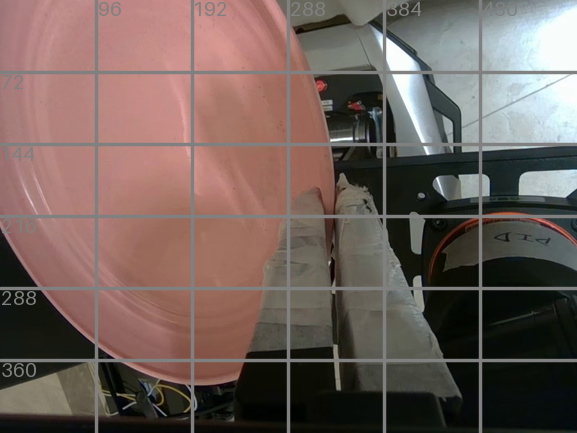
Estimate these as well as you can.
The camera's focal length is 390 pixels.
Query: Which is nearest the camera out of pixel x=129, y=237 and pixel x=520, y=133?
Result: Pixel x=129, y=237
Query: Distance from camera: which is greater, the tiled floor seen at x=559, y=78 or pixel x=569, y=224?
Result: The tiled floor seen at x=559, y=78
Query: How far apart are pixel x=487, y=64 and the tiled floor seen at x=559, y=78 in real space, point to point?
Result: 15.0 cm
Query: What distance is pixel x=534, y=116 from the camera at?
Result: 86.2 cm
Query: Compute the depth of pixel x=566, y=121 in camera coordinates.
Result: 83.8 cm
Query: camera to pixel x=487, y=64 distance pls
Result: 86.5 cm
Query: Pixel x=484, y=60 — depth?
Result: 86.6 cm
